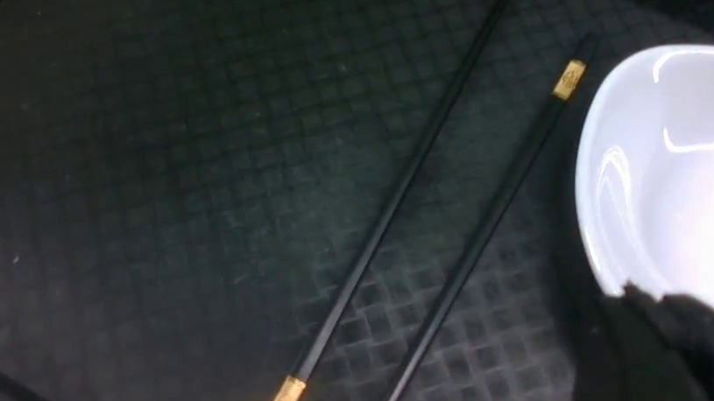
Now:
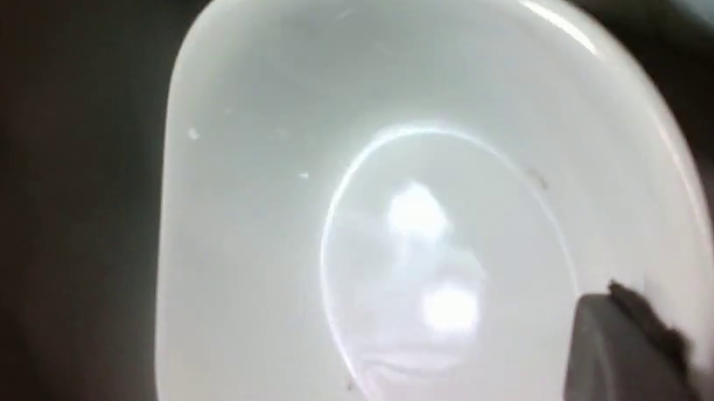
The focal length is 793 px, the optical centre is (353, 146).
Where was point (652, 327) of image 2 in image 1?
on the gripper
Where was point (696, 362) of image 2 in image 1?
on the gripper
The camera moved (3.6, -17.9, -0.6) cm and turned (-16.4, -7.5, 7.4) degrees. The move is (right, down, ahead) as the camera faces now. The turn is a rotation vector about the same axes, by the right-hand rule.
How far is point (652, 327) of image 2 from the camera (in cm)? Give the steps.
In image 1: it moves with the camera, so can't triangulate
Depth by eye ≈ 10.2 cm
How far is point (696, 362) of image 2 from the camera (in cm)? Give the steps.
In image 1: it moves with the camera, so can't triangulate
Depth by eye ≈ 9.5 cm
